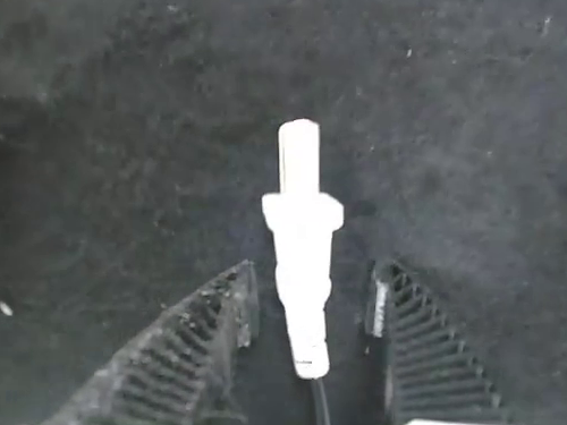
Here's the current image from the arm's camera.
Please verify whether the lens is less than 0.3 metres from the spot at (37, 337). Answer yes or no.
yes

Find the real distance, not the image one, between the spot at (59, 322) and the spot at (36, 187). I need it in metres. No need to be exact. Tell me briefly.
It comes to 0.03 metres.

Is the spot at (239, 268) nearer than 0.2 metres to the camera or not? Answer yes or no.
yes

does the spot at (36, 187) exceed 0.23 metres in distance from the camera
Answer yes or no.
no

